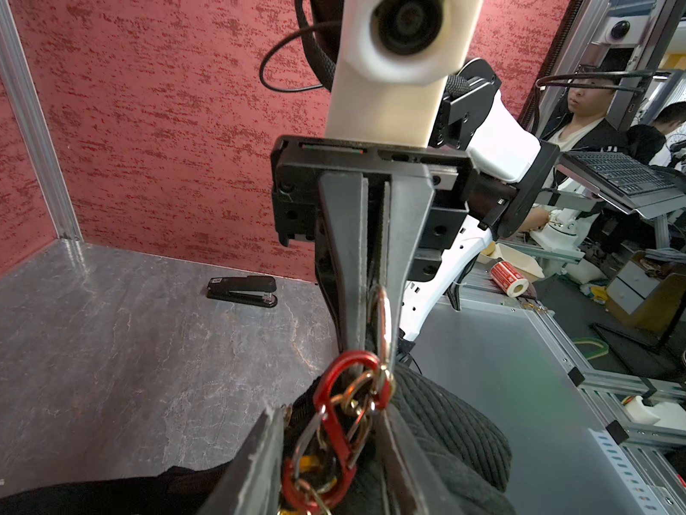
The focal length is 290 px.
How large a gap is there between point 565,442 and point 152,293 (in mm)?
841

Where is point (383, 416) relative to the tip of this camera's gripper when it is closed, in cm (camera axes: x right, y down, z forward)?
(1.7, -0.5, -0.8)

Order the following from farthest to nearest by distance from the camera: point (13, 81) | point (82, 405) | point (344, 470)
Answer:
point (13, 81)
point (82, 405)
point (344, 470)

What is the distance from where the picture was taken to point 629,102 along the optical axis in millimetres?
419

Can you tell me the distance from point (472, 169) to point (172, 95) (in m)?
0.654

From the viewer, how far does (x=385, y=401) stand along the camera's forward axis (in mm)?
93

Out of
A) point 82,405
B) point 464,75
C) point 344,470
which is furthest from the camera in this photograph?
point 82,405

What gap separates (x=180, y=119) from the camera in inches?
23.43

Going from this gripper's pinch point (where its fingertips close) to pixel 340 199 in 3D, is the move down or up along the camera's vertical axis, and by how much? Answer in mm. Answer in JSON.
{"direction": "up", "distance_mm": 72}

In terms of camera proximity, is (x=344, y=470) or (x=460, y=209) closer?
(x=344, y=470)

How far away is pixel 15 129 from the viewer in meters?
0.562

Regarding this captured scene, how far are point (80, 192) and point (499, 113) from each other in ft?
2.899

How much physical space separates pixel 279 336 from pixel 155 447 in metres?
0.255

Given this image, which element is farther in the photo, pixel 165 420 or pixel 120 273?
pixel 120 273

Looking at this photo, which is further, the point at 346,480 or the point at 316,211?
the point at 316,211

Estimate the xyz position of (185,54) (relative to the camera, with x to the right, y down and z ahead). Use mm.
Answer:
(-303, -365, 536)

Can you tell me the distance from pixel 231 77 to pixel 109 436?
1.970 ft

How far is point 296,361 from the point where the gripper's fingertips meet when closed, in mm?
481

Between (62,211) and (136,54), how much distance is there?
16.46 inches

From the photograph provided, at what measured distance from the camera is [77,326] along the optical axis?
0.501 m

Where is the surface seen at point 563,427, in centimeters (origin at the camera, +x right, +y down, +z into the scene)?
(41.0, 29.7, 56.3)

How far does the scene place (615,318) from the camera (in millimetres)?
2407

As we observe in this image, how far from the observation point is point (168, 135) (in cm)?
61.1

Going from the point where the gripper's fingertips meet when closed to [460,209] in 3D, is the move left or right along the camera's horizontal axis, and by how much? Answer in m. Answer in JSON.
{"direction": "right", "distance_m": 0.064}

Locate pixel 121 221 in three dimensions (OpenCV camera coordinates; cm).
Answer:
(-57.1, -8.8, 71.6)

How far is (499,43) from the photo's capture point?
542mm

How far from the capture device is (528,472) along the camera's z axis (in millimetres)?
483
